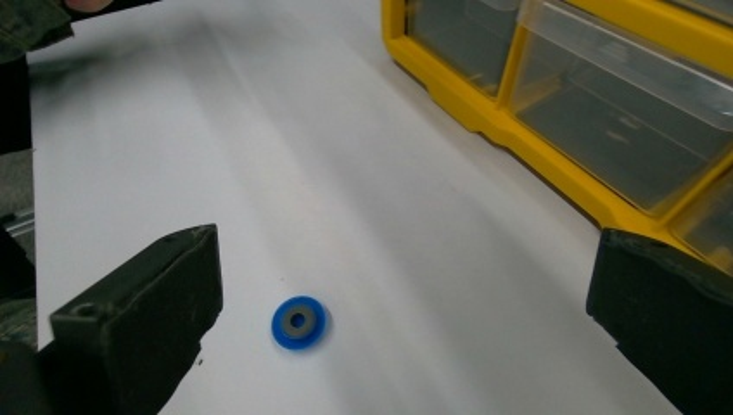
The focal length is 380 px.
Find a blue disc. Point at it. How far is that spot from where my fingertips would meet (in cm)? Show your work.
Where the fingertips would meet: pixel (395, 229), depth ≈ 11.2 cm
Blue disc: pixel (301, 317), depth ≈ 20.6 cm
Forward = object depth - fingertip depth = 20.6 - 11.2 = 9.4 cm
Right of the fingertips ≈ -4.4 cm
Down from the fingertips ≈ 5.4 cm
Straight-line distance = √(forward² + right² + down²) = √(9.4² + (-4.4)² + 5.4²) = 11.7 cm
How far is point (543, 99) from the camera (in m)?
0.232
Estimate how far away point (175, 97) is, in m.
0.327
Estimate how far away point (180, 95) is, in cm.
32.8
